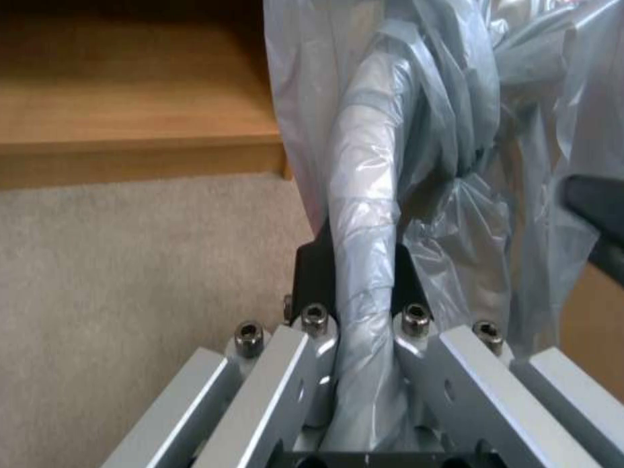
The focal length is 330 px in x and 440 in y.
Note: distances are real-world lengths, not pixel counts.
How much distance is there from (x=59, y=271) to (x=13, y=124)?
0.433ft

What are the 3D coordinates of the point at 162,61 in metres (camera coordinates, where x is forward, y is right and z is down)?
(0.457, -0.210, -0.182)

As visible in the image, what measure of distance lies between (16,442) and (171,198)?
0.242 m

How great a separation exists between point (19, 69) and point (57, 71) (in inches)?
1.53

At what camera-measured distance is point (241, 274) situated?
1.359 feet

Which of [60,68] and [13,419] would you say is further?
[60,68]

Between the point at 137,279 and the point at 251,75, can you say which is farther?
the point at 251,75

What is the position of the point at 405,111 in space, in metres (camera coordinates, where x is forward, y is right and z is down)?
(0.131, 0.038, -0.037)

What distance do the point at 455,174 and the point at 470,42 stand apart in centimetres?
4.5

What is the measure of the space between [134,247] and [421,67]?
1.254ft

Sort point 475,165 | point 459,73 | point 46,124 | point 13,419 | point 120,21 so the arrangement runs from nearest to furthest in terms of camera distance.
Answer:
1. point 459,73
2. point 475,165
3. point 13,419
4. point 46,124
5. point 120,21

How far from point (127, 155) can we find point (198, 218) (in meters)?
0.103

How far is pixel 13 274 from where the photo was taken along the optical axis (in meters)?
0.356

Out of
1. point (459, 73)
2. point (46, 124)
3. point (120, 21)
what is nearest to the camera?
point (459, 73)

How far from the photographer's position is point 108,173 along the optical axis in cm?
42.2

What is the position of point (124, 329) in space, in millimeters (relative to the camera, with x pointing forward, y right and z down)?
(359, -206, 78)

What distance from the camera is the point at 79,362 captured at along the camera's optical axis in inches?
13.24

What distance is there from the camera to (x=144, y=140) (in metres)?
0.391

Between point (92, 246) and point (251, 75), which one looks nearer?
point (92, 246)

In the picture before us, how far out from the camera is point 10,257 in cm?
36.2

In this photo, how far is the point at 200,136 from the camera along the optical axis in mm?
408

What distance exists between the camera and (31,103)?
0.379 metres

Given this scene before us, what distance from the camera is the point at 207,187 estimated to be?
0.460 m
